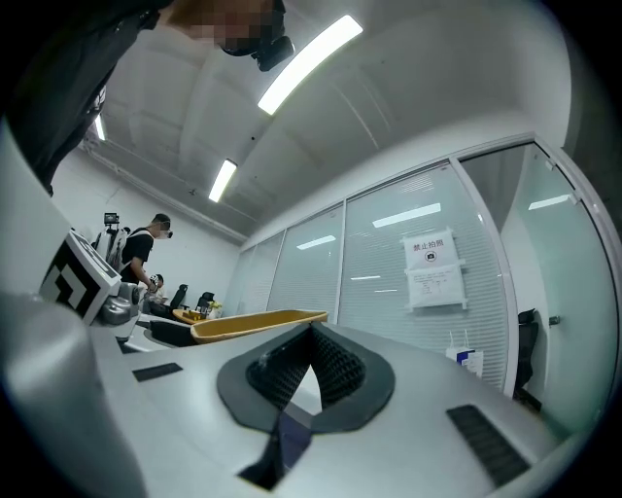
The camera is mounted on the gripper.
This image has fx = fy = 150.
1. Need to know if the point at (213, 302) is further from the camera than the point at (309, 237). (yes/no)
Yes.
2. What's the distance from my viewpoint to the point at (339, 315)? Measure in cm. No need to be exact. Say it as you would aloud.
One hundred two centimetres.
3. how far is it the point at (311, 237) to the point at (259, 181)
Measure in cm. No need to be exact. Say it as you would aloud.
Two hundred ten centimetres.
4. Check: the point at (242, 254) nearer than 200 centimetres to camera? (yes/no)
No.
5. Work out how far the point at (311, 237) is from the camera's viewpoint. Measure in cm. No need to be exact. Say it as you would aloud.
One hundred sixty-eight centimetres.
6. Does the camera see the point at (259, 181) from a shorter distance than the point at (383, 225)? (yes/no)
No.
